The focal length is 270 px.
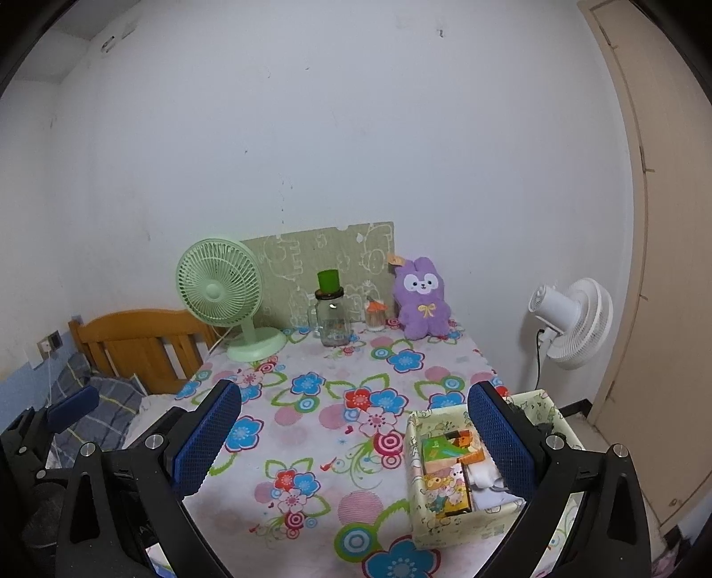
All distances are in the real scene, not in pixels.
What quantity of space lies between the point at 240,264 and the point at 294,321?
0.32 m

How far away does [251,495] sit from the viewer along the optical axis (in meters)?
0.30

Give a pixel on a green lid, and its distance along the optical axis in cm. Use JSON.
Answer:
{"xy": [328, 281], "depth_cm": 64.1}

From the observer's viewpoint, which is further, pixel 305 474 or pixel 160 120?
pixel 160 120

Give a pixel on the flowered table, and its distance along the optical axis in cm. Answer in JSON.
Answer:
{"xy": [338, 400], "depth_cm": 49.0}

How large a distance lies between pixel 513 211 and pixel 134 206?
1233 mm

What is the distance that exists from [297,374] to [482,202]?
67.7cm

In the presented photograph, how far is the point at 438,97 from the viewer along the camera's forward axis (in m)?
0.58

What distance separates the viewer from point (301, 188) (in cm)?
68.3

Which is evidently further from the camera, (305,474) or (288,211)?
(288,211)

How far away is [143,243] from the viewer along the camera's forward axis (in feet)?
2.34

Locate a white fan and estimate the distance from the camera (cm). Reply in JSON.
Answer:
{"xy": [574, 320], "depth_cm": 60.0}

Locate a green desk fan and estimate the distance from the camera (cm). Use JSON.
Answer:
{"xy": [223, 294], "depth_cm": 54.4}

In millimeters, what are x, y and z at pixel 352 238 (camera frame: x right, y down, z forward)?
(-4, -181, 735)

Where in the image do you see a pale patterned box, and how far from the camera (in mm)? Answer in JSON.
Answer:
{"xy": [438, 498], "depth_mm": 229}

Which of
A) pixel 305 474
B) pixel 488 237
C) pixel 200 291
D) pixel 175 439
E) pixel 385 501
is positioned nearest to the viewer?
pixel 175 439

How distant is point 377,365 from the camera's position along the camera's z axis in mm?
587

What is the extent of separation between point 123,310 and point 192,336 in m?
0.36

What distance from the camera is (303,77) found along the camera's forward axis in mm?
560

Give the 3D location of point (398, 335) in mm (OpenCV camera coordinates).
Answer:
(116, 80, 702)

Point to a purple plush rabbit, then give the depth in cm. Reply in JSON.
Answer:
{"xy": [422, 298], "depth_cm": 66.5}

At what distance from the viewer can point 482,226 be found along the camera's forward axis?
716mm

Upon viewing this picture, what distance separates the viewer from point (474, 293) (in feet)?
2.58
